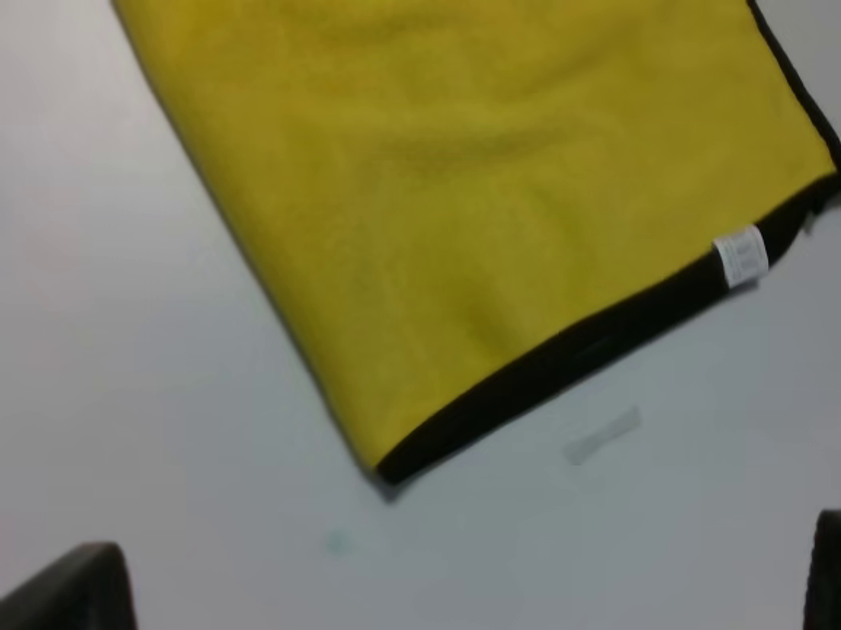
- Determine how far the end effector tips are from the towel at (476, 197).
[a] 136 millimetres [b] 253 millimetres
- b
